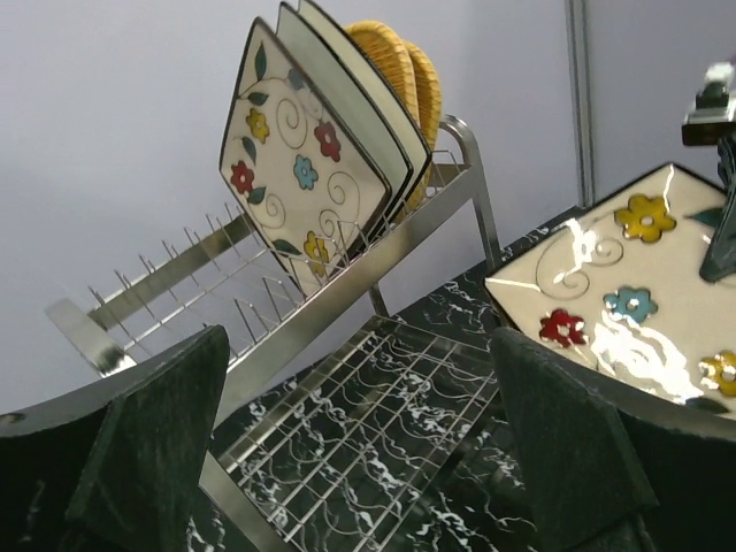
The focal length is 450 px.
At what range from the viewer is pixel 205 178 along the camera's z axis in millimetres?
654

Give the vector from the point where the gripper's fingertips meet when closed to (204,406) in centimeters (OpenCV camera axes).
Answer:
(-4.3, 1.5, -2.7)

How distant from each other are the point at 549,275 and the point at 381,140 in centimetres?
18.8

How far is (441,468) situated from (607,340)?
33.7 centimetres

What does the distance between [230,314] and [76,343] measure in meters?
0.45

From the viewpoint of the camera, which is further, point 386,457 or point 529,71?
point 529,71

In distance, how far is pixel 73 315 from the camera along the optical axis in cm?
34.3

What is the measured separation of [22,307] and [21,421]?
681mm

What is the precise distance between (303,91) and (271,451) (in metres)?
0.56

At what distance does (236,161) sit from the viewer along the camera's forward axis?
52.0cm

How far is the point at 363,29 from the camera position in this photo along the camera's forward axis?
1.383 feet

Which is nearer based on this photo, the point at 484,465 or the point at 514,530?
the point at 514,530

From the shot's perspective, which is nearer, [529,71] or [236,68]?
[236,68]

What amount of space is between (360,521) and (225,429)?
1.079 feet

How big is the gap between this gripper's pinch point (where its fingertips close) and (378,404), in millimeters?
611

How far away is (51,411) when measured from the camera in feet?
0.25

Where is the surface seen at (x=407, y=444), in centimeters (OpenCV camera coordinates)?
(5.5, 23.9, 65.0)

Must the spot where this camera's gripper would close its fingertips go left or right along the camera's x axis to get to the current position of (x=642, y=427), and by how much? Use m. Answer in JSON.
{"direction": "right", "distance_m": 0.045}

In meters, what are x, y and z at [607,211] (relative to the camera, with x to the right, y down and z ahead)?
(0.215, -0.062, 0.401)

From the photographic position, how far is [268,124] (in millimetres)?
454

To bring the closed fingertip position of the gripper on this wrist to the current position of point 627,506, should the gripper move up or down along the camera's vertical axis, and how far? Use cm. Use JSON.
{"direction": "down", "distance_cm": 1.8}

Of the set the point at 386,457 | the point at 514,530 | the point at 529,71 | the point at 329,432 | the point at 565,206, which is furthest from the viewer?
the point at 565,206

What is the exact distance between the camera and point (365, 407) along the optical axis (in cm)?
73.4

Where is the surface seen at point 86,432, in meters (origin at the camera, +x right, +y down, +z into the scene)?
(-0.045, 0.024, 0.071)

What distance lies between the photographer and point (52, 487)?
6.3 cm

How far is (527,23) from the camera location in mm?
809

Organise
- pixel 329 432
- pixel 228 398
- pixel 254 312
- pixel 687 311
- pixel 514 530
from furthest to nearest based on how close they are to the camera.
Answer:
pixel 254 312 > pixel 329 432 > pixel 514 530 > pixel 687 311 > pixel 228 398
